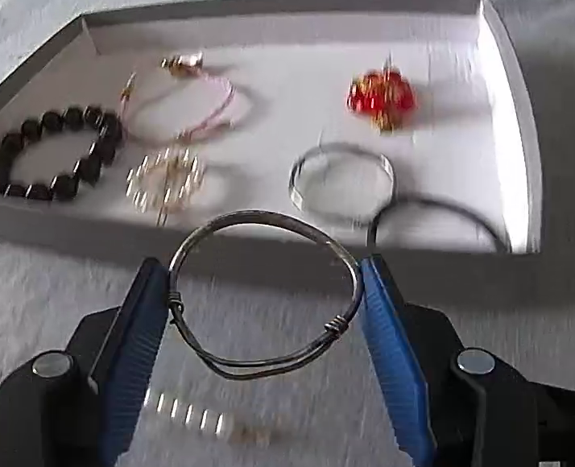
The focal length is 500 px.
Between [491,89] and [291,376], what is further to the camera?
[491,89]

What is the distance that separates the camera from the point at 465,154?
22.2cm

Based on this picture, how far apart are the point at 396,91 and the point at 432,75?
0.04m

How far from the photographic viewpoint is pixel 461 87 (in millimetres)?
254

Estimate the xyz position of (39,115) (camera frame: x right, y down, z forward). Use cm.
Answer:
(-16.5, -7.4, 29.4)

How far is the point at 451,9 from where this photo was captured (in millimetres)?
265

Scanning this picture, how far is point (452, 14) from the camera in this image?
0.27 meters

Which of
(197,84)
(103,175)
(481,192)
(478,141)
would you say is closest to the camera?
(481,192)

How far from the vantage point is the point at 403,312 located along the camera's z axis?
98 mm

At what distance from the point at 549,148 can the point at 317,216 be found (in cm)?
12.4

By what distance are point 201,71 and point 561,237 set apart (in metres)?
0.23

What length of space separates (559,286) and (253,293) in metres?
0.12

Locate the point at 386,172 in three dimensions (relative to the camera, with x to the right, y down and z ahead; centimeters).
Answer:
(4.5, -2.7, 22.1)

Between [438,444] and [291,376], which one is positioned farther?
[291,376]

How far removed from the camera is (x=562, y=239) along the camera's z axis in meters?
0.19

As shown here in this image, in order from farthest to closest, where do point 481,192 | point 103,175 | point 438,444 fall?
point 103,175 > point 481,192 > point 438,444

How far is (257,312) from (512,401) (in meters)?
0.12

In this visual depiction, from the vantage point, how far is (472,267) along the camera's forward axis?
15.2cm

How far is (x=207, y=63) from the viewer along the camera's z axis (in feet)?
1.01

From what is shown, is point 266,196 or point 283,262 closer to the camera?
point 283,262

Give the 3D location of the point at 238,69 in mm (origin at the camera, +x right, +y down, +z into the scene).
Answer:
(-30, -102, 298)

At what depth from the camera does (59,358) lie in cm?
7.9

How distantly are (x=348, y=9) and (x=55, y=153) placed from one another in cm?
19.9
